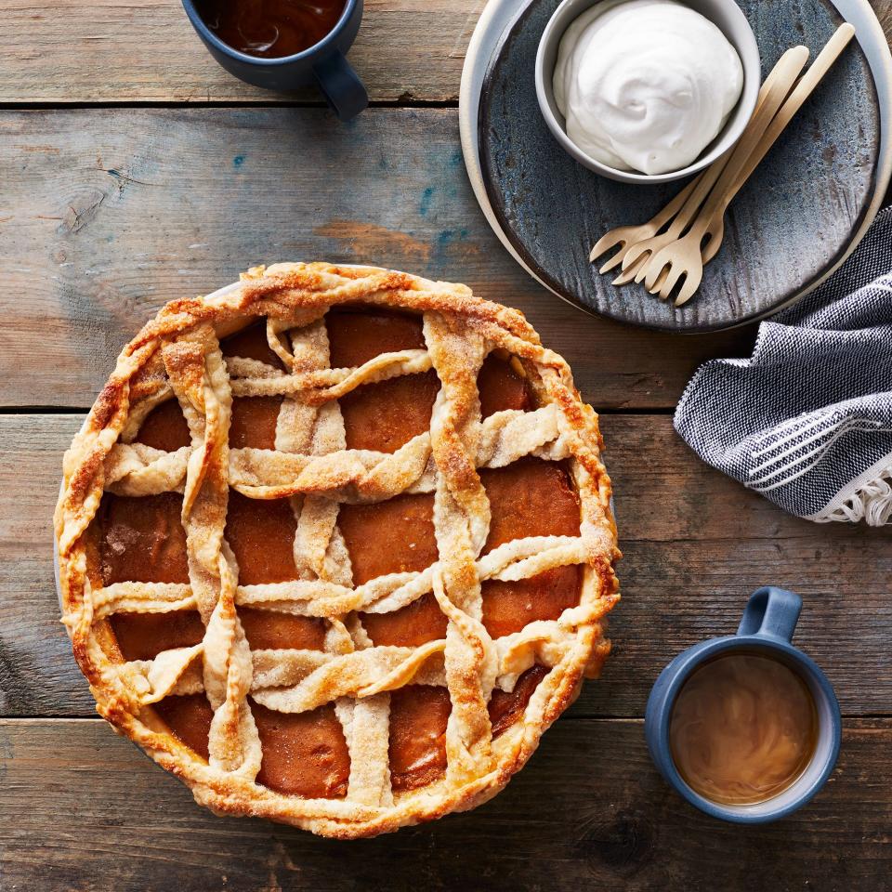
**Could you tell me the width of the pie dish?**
Best guess: 9.8 inches.

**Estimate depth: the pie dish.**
The camera is 23.4 inches from the pie dish.

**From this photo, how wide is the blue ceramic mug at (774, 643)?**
My estimate is 3.4 inches.

